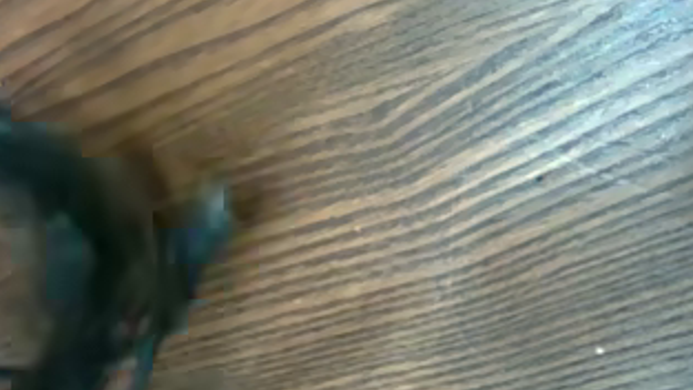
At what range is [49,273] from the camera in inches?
8.92

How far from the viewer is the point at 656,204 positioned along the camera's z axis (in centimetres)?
14.2

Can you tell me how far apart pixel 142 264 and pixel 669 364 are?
0.142 m

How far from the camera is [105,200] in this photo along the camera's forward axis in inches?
8.42

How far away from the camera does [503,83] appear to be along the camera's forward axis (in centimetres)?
15.4

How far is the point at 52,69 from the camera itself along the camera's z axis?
22.0cm

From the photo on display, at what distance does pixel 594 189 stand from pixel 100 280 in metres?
0.140

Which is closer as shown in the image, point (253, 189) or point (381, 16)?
point (381, 16)

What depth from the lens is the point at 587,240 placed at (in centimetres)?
15.0

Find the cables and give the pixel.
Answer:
(91, 247)

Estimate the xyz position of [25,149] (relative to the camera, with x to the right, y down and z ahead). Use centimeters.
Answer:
(-9.5, -1.4, 22.7)

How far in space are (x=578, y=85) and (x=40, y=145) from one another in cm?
16.0

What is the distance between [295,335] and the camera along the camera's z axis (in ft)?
0.630

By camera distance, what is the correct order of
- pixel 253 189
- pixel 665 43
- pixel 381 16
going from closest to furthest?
pixel 665 43
pixel 381 16
pixel 253 189

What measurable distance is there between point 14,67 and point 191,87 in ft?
0.219

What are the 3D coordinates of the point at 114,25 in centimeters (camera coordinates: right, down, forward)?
(-6.3, -4.7, 20.6)

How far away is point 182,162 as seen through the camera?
7.94 inches

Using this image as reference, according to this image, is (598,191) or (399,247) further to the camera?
(399,247)
